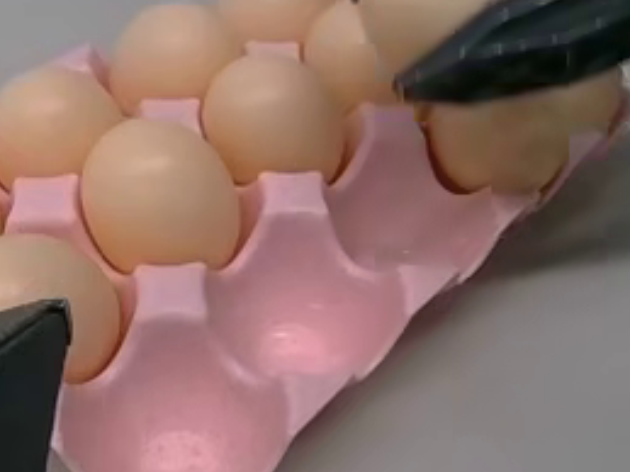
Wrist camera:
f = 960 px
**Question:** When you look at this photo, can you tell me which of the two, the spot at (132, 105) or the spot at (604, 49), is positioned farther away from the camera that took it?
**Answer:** spot at (132, 105)

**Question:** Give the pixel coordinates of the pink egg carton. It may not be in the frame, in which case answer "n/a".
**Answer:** (246, 334)

